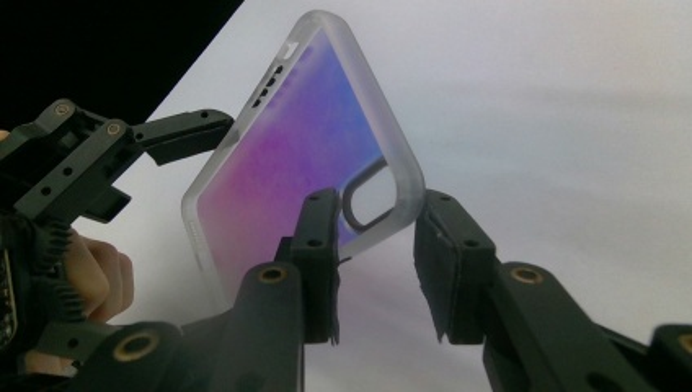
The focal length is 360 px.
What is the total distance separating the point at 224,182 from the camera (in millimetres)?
174

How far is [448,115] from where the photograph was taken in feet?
0.792

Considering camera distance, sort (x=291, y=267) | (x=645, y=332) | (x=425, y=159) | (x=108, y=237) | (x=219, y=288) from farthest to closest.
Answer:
(x=108, y=237) > (x=425, y=159) > (x=219, y=288) > (x=645, y=332) > (x=291, y=267)

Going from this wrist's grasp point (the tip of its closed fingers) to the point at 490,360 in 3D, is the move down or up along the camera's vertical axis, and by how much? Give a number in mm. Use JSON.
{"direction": "down", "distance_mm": 26}

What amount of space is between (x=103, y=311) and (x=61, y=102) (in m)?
0.096

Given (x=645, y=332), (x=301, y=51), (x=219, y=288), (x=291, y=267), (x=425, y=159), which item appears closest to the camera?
(x=291, y=267)

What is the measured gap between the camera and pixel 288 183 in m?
0.136

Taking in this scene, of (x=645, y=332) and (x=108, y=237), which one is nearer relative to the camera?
(x=645, y=332)

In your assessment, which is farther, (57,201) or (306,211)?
(57,201)

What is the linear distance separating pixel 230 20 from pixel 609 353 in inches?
20.60

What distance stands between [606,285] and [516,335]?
0.440 feet

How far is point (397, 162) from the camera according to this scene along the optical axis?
9.8 centimetres

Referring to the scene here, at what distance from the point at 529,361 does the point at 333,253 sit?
0.123 ft

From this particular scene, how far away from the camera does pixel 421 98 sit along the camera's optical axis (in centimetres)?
25.8

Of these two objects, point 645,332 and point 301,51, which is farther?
point 645,332

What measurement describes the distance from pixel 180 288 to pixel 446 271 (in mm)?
264

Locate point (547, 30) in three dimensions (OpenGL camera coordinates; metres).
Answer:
(0.137, 0.112, -0.238)

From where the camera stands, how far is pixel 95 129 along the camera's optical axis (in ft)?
0.494

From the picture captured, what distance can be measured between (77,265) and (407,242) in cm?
16.4

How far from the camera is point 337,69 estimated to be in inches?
4.17

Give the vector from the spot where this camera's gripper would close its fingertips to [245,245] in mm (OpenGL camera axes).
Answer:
(-57, -18, -59)

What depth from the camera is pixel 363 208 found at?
0.108 meters

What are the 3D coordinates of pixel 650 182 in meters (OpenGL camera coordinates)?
(0.147, 0.006, -0.170)

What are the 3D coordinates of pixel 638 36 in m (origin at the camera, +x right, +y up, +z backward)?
(0.173, 0.093, -0.207)

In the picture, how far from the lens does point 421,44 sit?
0.286m

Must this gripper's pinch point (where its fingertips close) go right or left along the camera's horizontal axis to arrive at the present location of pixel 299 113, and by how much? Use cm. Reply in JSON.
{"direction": "left", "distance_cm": 2.5}

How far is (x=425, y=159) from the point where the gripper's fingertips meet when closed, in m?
0.132
